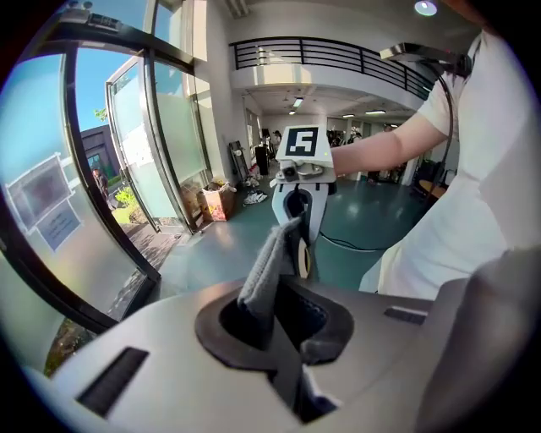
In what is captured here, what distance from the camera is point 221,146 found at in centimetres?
206.1

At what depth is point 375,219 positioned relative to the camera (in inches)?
72.75

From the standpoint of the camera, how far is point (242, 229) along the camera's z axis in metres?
1.765

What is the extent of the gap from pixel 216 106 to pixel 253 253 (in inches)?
94.99

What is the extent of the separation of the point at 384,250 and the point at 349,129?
7566mm

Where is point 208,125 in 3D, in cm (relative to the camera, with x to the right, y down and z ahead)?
(-100.0, -147.5, 175.2)

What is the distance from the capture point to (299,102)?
3.419 m

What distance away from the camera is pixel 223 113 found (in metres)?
1.978

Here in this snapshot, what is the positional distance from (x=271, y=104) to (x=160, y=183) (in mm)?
5509

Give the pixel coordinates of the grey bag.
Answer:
(268,265)

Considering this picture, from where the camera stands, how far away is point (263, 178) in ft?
12.329

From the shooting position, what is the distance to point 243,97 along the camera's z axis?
297.4 centimetres

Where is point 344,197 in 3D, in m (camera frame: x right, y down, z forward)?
(1.631, -0.368, 2.513)

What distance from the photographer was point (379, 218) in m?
1.862

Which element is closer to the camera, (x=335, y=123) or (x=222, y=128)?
(x=222, y=128)

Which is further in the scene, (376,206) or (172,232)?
(376,206)

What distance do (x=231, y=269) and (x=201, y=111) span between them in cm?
238.8

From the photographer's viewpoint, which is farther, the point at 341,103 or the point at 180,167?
the point at 341,103
